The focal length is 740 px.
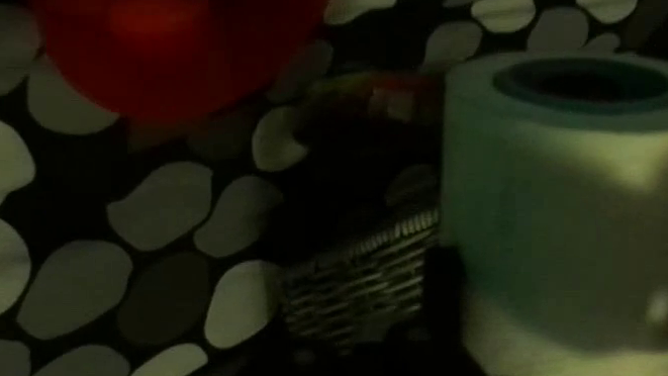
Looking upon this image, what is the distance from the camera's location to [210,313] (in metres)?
0.429

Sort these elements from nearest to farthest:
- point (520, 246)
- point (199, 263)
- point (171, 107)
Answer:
point (520, 246) → point (171, 107) → point (199, 263)

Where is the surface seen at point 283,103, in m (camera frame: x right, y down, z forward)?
(-0.024, -0.042, 0.380)

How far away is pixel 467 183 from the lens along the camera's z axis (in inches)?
5.76

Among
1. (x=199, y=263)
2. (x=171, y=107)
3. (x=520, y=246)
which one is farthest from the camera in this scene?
(x=199, y=263)

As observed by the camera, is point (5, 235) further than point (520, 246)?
Yes

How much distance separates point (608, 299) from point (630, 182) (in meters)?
0.025

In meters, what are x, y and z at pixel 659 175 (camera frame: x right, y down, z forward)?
(0.059, -0.002, 0.128)

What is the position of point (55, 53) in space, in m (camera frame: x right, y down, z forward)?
(-0.098, -0.048, 0.282)

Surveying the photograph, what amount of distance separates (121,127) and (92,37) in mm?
51

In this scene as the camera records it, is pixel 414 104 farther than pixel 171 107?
Yes

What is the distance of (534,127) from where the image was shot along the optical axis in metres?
0.130

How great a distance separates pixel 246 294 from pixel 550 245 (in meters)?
0.318

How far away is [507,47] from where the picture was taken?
453mm

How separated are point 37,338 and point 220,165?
0.383 ft

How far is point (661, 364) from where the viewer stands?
0.475 ft

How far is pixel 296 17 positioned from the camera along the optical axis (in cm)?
31.8

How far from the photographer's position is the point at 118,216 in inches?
14.24

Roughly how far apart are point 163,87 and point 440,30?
0.172m

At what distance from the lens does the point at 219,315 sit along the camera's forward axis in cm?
43.4

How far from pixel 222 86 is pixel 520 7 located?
0.700ft

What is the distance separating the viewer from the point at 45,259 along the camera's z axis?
0.351 m

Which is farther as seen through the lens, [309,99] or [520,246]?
[309,99]
